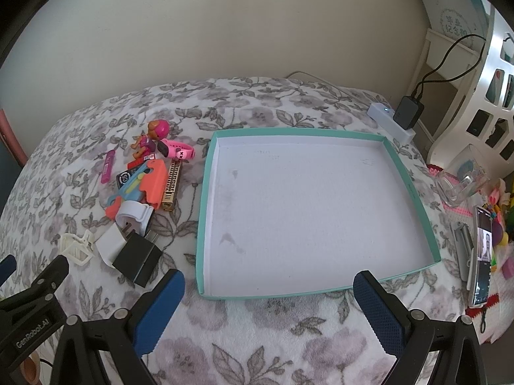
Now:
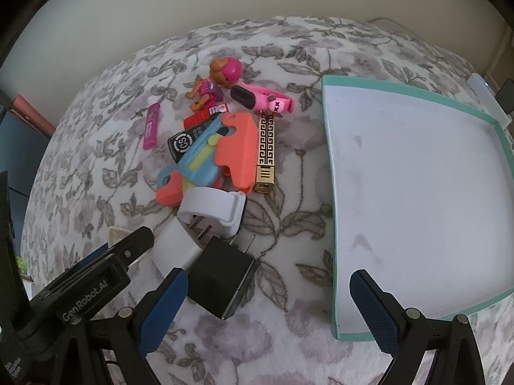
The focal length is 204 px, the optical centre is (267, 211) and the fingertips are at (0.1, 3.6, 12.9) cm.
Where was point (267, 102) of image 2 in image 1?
[175, 152]
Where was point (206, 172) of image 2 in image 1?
[134, 194]
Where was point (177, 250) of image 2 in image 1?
[112, 242]
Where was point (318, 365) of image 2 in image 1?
[201, 330]
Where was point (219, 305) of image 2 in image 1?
[131, 273]
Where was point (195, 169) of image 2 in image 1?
[128, 193]
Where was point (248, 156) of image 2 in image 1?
[157, 185]
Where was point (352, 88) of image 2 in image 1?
[237, 138]
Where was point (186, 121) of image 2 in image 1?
[129, 164]
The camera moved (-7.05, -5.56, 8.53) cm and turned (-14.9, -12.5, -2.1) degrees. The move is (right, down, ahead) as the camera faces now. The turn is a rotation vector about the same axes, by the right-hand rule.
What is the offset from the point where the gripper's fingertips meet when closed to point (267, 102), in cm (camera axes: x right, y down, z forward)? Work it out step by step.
Match in image 1: (175, 152)
Lens distortion: too large to triangulate
Depth by eye ~ 16.7 cm
Right of the camera ~ 0.1 cm
Down from the camera ~ -9.9 cm
Offset = (right, down, depth) - fingertips = (0.1, -9.9, 16.7) - (0.1, 3.6, 12.9) = (0.0, -13.5, 3.8) cm
If I closed now, would that point be between the fingertips? no
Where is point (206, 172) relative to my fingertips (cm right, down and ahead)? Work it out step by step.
Match in image 1: (134, 194)
Lens distortion: large, but it mostly cancels out here
Without the rotation = (134, 194) rotated by (14.9, 12.5, 2.1) degrees = (187, 139)
Disparity in y = 139 - 172 = -33 px
Pixels from centre = 139 - 211 = -72 px
Depth = (focal length * move down - pixels from centre * move ahead) / disparity = (204 * (-5.56) - (-72) * 8.53) / (-33) = (-1134.24 - (-614.16)) / (-33) = -520.08 / (-33) = 15.8 cm
Right of the camera ~ -5.0 cm
Down from the camera ~ -3.1 cm
Offset = (right, down, depth) - fingertips = (-5.0, -3.1, 15.8) - (0.1, 3.6, 12.9) = (-5.1, -6.7, 2.9) cm
If I closed now, would that point be between the fingertips? no
